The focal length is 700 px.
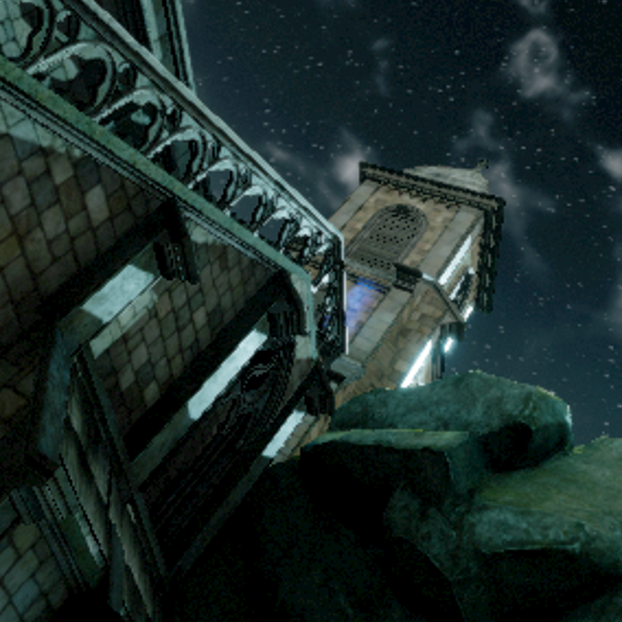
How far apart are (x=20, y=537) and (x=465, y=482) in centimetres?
616

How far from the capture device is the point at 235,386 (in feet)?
43.2

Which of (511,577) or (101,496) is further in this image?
(511,577)

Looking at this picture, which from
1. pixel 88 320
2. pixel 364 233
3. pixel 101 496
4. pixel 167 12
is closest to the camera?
pixel 88 320

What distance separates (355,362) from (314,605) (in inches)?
375

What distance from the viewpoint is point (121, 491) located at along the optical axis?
10359 mm

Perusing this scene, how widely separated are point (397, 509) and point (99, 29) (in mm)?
8043

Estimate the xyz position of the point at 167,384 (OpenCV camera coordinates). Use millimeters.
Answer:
(-2314, 1094, 11187)

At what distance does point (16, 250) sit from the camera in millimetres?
7505

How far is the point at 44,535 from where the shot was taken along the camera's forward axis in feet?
26.7

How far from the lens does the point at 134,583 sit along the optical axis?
35.0ft

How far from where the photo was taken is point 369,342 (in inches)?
842

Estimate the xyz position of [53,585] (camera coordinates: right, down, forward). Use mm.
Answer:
(-3117, 3198, 8704)

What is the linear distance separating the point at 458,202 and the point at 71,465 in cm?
2165

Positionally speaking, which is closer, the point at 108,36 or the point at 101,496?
the point at 108,36

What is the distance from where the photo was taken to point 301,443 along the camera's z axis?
18.5 metres

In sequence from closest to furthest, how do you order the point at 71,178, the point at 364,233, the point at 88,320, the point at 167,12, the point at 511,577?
the point at 71,178 < the point at 88,320 < the point at 511,577 < the point at 167,12 < the point at 364,233

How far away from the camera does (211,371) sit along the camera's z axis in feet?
37.6

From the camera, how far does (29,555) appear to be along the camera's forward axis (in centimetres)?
809

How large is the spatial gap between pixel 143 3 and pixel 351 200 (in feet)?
57.9

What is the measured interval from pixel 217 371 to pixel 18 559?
4.37 m

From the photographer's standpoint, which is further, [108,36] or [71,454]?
[71,454]

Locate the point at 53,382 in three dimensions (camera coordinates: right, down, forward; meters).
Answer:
(-2.80, 0.74, 7.51)
